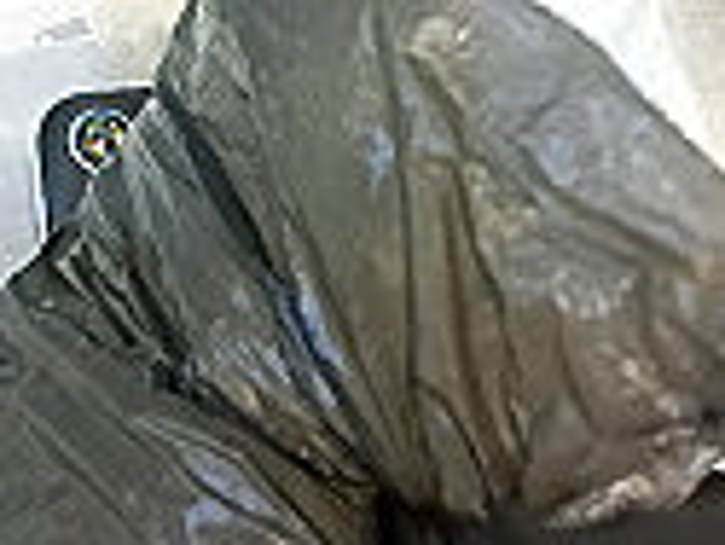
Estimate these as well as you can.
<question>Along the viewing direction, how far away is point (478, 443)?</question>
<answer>128 millimeters</answer>
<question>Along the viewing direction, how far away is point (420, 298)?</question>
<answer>126 millimeters</answer>
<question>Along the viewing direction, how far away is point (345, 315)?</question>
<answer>127 millimeters</answer>
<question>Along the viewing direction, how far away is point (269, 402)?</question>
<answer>130 millimeters</answer>
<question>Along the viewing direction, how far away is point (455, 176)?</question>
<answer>130 millimeters</answer>
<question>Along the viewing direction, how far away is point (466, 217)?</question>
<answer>129 millimeters</answer>
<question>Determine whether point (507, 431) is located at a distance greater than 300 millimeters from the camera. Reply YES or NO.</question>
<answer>NO</answer>
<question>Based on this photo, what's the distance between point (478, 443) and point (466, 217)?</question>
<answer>55 millimeters</answer>
